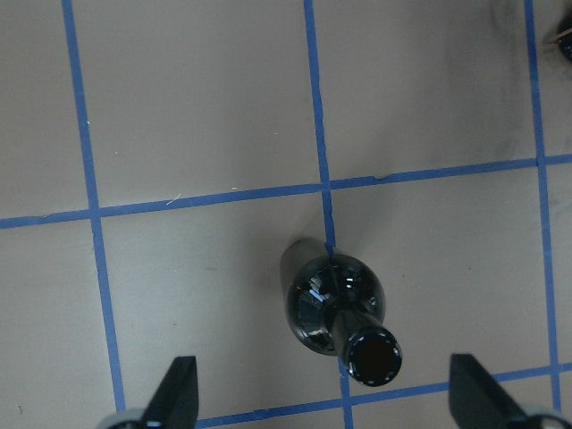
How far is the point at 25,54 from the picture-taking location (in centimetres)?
41.5

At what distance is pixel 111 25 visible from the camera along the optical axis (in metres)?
0.42

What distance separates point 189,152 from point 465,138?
0.30 metres

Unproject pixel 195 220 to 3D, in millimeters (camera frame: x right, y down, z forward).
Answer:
(-100, 7, 437)

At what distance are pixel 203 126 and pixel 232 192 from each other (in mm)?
75

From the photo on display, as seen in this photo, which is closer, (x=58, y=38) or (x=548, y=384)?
(x=58, y=38)

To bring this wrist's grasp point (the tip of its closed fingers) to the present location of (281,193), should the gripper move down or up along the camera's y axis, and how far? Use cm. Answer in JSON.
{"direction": "up", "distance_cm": 8.0}

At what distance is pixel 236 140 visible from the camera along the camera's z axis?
435mm

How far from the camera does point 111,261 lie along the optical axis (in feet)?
1.42

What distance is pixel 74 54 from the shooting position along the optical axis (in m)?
0.42

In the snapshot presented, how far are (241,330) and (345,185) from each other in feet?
0.63

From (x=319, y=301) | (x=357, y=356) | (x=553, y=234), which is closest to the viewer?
(x=357, y=356)

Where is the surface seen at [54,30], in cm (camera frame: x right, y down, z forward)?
(-23.8, -18.5, 41.6)

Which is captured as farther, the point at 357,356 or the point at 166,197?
the point at 166,197

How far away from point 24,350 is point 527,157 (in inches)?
22.91

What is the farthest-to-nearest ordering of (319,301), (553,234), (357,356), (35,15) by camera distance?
1. (553,234)
2. (35,15)
3. (319,301)
4. (357,356)

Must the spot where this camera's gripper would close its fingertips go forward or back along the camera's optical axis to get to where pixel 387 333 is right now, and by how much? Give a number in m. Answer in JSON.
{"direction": "forward", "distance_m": 0.046}

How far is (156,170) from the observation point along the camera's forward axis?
1.414 ft

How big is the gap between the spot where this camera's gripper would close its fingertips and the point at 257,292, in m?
0.29

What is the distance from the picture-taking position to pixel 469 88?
452mm

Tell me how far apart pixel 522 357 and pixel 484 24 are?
37.7 cm

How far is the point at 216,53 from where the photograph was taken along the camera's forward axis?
0.43 metres

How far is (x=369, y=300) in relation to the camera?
0.29 metres

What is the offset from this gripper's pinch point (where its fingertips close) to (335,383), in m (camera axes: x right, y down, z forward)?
(0.039, 0.130, 0.298)

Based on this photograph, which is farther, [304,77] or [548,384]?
[548,384]

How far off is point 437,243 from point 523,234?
0.10 metres

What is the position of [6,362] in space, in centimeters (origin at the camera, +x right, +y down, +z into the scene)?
(-29.6, 15.6, 42.9)
